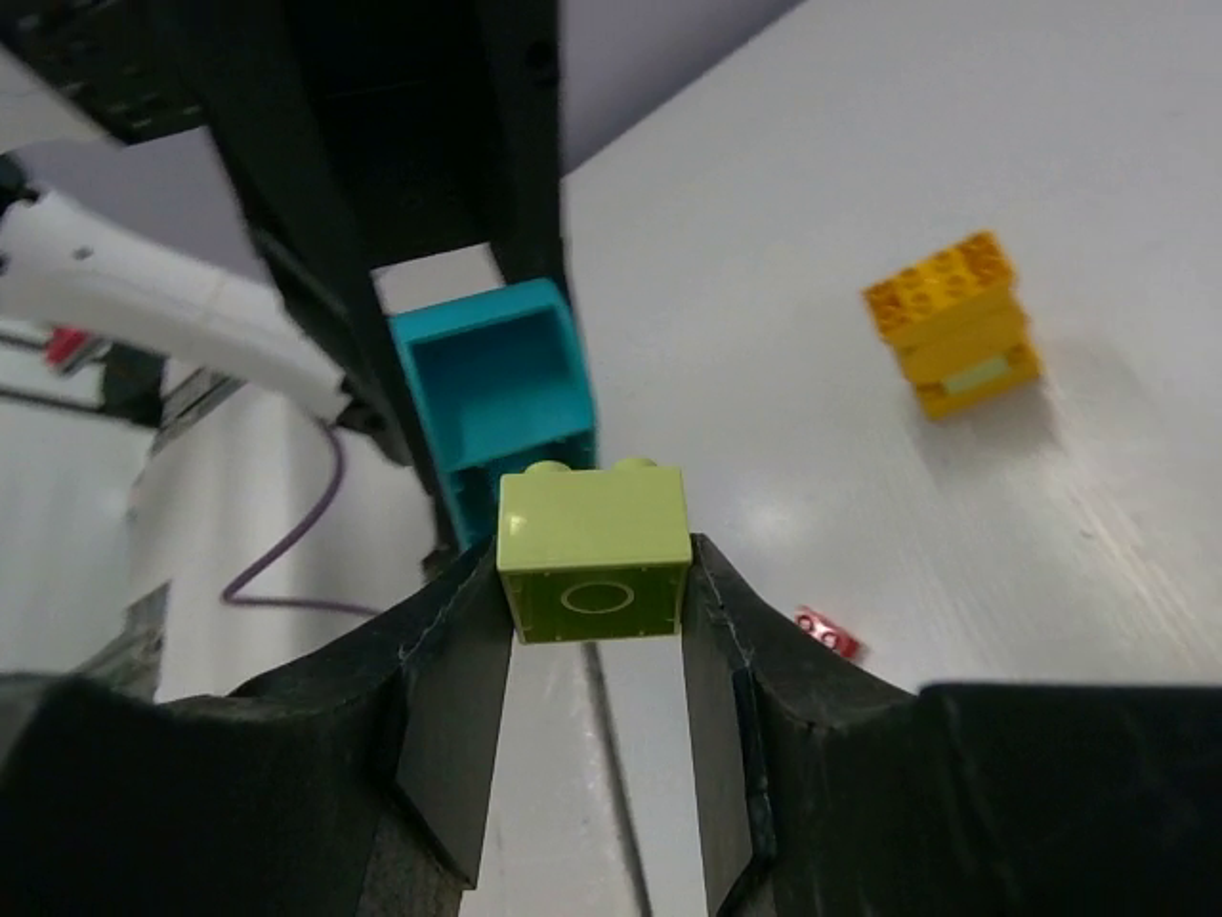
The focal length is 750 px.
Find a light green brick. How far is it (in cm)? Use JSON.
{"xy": [592, 543], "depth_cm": 12.3}
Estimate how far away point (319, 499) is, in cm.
73.2
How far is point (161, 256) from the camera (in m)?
0.432
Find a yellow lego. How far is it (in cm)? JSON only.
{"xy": [948, 314], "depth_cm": 34.3}
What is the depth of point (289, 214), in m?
0.146
